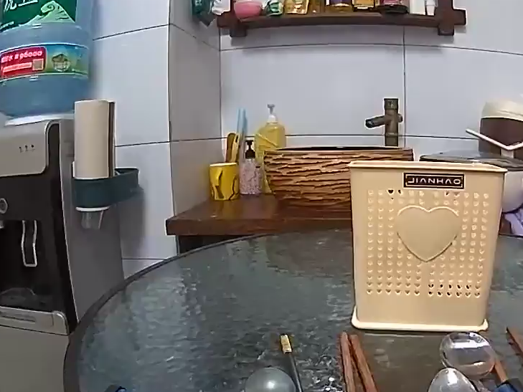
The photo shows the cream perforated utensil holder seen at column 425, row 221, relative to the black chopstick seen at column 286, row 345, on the right.
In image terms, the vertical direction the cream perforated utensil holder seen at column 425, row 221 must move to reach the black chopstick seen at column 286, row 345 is down.
